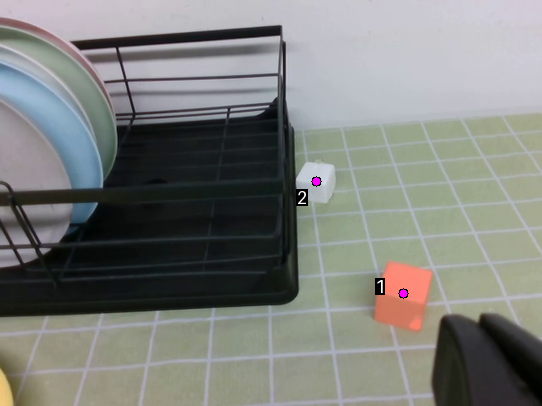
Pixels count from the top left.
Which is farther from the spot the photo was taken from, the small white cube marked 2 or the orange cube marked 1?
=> small white cube
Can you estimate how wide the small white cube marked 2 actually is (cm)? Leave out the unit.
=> 4.7
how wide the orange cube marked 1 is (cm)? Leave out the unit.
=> 3.9
